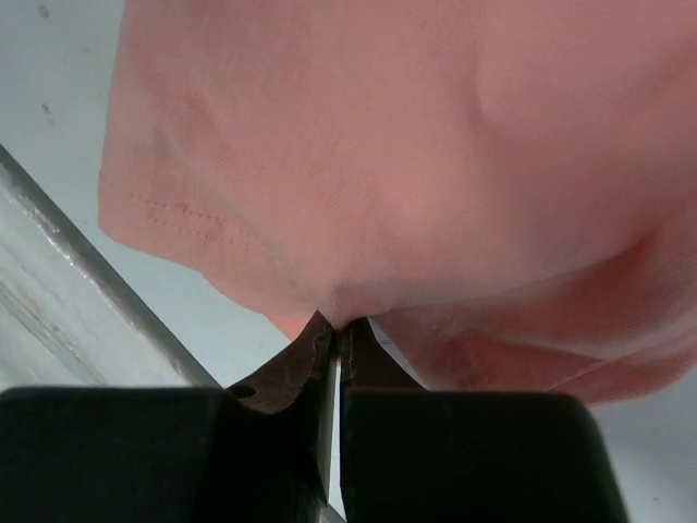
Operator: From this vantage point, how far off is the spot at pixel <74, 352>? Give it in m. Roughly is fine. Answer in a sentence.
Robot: Its depth is about 0.27 metres.
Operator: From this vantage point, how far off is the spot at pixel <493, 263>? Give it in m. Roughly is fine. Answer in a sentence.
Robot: Its depth is about 0.10 metres.
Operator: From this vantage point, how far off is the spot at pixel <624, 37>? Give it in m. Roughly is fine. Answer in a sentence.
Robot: Its depth is about 0.08 metres.
